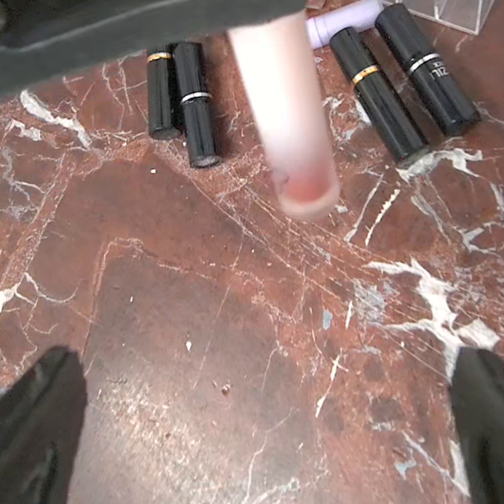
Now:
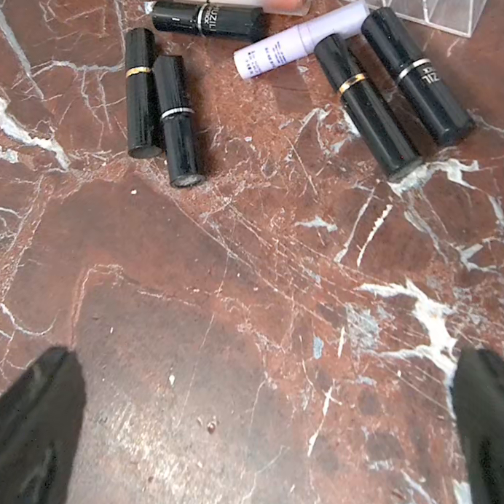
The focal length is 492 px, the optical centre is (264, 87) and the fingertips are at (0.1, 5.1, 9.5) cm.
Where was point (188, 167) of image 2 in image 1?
[206, 148]
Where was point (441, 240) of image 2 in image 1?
[445, 223]
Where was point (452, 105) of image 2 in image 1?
[459, 98]
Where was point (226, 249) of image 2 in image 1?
[241, 227]
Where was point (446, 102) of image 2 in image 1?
[454, 95]
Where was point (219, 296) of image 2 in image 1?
[234, 270]
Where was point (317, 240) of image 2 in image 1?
[328, 220]
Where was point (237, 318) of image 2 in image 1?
[250, 291]
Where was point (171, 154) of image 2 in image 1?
[190, 136]
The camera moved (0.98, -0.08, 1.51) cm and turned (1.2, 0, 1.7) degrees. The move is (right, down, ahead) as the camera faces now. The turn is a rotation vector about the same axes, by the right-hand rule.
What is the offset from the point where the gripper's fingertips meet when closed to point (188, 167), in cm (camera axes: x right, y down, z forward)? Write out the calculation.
In image 1: (206, 148)
Lens distortion: small
Corrected for the turn = (206, 148) rotated by (-1.2, 0, -1.7) degrees = (208, 160)
Parallax in x = 208 - 188 = 20 px
Pixels from centre = 208 - 264 = -56 px
Depth = (focal length * move right - pixels from centre * move ahead) / parallax = (492 * 0.98 - (-56) * 1.51) / 20 = (482.16 - (-84.56)) / 20 = 566.72 / 20 = 28.3 cm
Right of the camera: about -4.4 cm
Down from the camera: about 4.3 cm
From the fingertips = (right, down, depth) - fingertips = (-4.4, 4.3, 28.3) - (0.1, 5.1, 9.5) = (-4.5, -0.8, 18.8) cm
Would closing now pinch that exact spot? no
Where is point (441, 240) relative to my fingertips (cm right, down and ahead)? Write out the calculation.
In image 1: (445, 223)
Lens distortion: small
Corrected for the turn = (445, 223) rotated by (-1.2, 0, -1.7) degrees = (450, 229)
Parallax in y = 229 - 240 = -11 px
Pixels from centre = 229 - 87 = 142 px
Depth = (focal length * move down - pixels from centre * move ahead) / parallax = (492 * (-0.08) - 142 * 1.51) / (-11) = (-39.36 - 214.42) / (-11) = -253.78 / (-11) = 23.1 cm
Right of the camera: about 8.3 cm
Down from the camera: about 6.7 cm
From the fingertips = (right, down, depth) - fingertips = (8.3, 6.7, 23.1) - (0.1, 5.1, 9.5) = (8.2, 1.6, 13.6) cm
Would closing now pinch that exact spot? no
